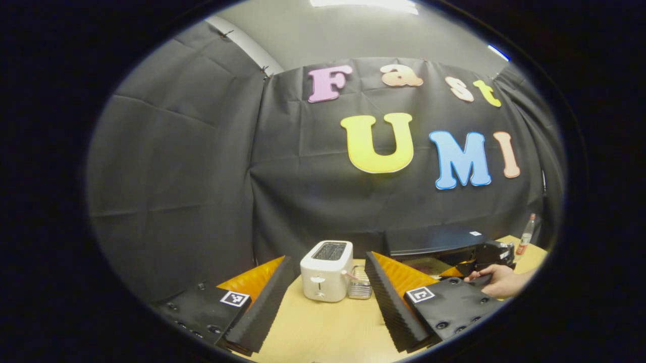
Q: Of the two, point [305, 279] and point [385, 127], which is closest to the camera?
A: Should be point [305, 279].
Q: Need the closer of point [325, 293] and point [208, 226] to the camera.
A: Point [325, 293] is nearer the lens.
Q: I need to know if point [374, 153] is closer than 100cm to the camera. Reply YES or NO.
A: YES
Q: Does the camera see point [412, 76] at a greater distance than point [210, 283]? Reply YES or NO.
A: YES
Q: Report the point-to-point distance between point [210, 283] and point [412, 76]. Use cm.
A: I get 164.3cm.
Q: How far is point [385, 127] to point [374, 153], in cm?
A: ~17.2cm
